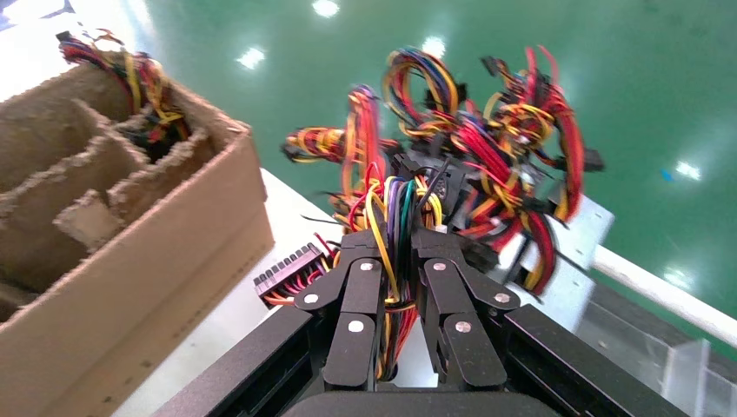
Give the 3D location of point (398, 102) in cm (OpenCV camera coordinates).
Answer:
(2.9, -11.8, 40.5)

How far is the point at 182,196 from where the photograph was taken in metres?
0.413

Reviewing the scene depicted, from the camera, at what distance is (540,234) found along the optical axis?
30.7 centimetres

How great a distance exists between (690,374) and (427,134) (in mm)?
396

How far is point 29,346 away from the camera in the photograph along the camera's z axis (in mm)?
343

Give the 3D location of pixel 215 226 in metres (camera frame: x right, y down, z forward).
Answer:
(-0.204, 0.018, 0.497)

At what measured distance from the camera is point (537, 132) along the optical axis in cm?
33.4

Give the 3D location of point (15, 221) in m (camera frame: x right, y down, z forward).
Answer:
(-0.418, 0.010, 0.441)

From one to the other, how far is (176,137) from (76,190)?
13.7 centimetres

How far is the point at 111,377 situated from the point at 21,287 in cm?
17.3

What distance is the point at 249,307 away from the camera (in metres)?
0.647

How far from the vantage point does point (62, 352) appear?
0.382m

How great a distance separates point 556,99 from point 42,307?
49.8 cm

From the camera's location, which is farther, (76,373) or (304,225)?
(304,225)

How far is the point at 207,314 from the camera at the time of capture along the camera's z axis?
62.7cm

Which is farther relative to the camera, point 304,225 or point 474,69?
point 474,69

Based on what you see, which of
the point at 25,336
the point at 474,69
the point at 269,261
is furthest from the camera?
the point at 474,69

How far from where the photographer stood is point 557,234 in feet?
1.176

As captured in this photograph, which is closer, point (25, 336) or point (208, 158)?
point (25, 336)

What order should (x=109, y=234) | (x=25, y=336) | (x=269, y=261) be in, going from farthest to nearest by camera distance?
(x=269, y=261) > (x=109, y=234) > (x=25, y=336)

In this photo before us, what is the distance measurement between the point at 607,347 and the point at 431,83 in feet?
1.264

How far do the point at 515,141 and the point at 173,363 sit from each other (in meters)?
0.587
